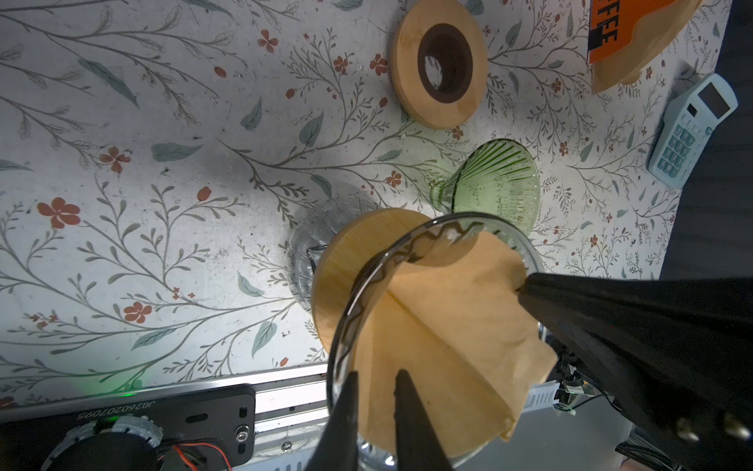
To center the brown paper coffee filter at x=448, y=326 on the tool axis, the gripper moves 42mm to the right and 22mm down.
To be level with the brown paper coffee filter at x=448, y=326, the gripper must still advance 50mm.
